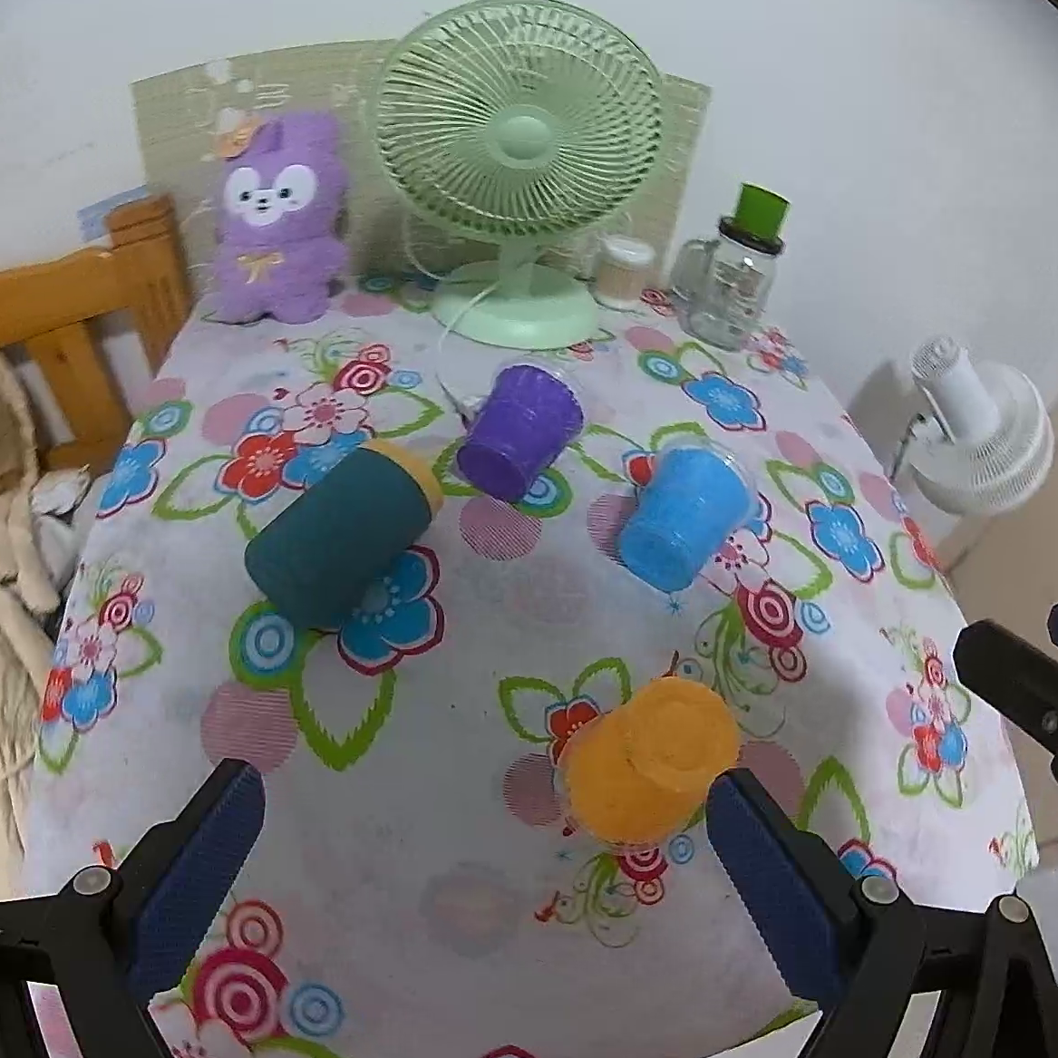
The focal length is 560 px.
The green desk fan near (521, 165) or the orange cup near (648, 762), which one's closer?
orange cup
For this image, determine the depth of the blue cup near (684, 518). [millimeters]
306
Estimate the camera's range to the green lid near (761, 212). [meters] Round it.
0.39
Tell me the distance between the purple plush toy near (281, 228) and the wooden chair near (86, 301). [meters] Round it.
0.27
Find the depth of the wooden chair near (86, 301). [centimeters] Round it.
44
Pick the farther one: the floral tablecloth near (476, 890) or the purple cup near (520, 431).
purple cup
